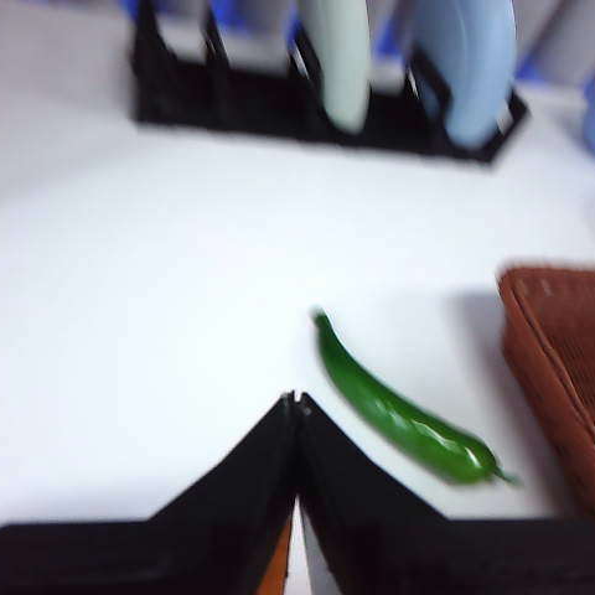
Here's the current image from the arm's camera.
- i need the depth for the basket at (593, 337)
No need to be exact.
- ~459 mm
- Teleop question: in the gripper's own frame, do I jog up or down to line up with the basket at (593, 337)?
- Down
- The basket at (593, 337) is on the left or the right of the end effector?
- Right
